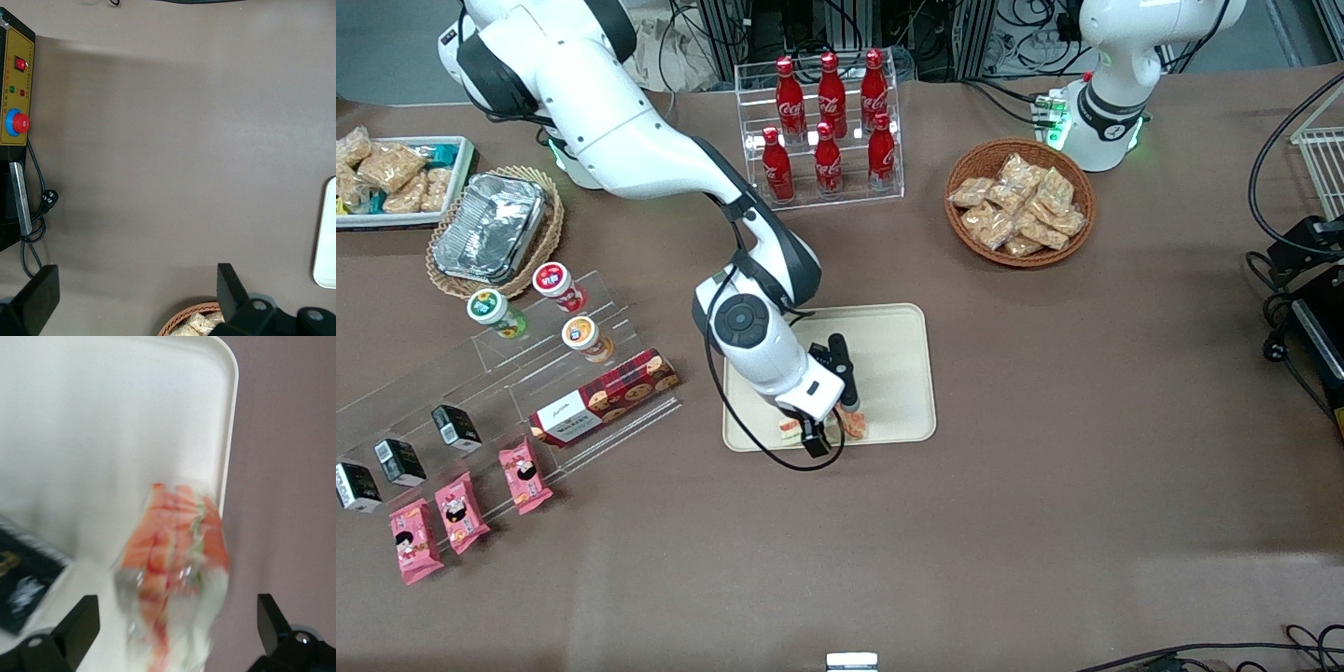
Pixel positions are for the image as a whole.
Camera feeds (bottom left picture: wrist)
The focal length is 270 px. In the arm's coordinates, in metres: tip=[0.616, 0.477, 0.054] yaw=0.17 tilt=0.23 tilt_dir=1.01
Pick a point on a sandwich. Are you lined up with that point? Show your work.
Sandwich: pixel (174, 554)
Going straight down, the gripper lands at: (181, 597)
Offset right in the picture ≈ -0.003 m
Offset up in the picture ≈ 0.024 m
Picture right, in the arm's axes = (cos(yaw), sin(yaw)) = (cos(0.17), sin(0.17)) = (0.986, 0.169)
Picture up, in the arm's axes = (-sin(yaw), cos(yaw)) = (-0.169, 0.986)
Move = offset right · picture right + offset up · picture up = -0.003 · (0.986, 0.169) + 0.024 · (-0.169, 0.986) = (-0.007, 0.023) m
Goal = tip + move = (0.616, 0.477) + (-0.007, 0.023) = (0.609, 0.500) m
Distance to move = √((-0.007)² + 0.023²) = 0.024 m
Lined up (within 0.02 m)? 0.024 ≥ 0.02, so no
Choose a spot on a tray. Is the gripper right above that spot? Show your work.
Tray: pixel (111, 420)
Going straight down, the gripper lands at: (181, 597)
Offset right in the picture ≈ -0.047 m
Offset up in the picture ≈ 0.123 m
Picture right, in the arm's axes = (cos(yaw), sin(yaw)) = (cos(0.17), sin(0.17)) = (0.986, 0.169)
Picture up, in the arm's axes = (-sin(yaw), cos(yaw)) = (-0.169, 0.986)
Move = offset right · picture right + offset up · picture up = -0.047 · (0.986, 0.169) + 0.123 · (-0.169, 0.986) = (-0.067, 0.113) m
Goal = tip + move = (0.616, 0.477) + (-0.067, 0.113) = (0.549, 0.590) m
Distance to move = √((-0.067)² + 0.113²) = 0.131 m
Lined up (within 0.02 m)? 0.131 ≥ 0.02, so no
